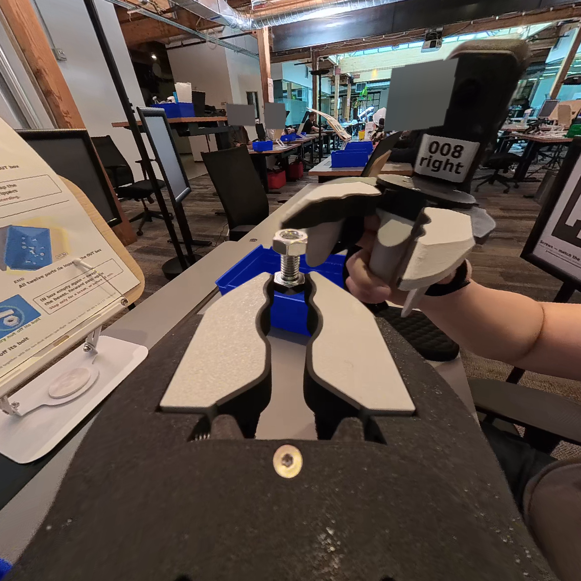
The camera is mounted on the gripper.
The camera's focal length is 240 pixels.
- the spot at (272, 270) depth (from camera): 708 millimeters
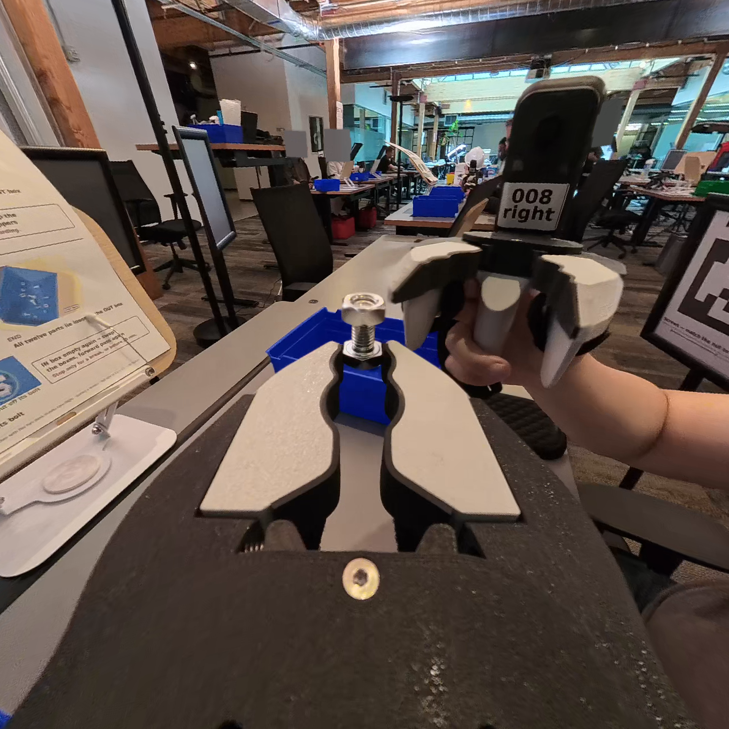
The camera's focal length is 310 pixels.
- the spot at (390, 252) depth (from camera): 1592 millimeters
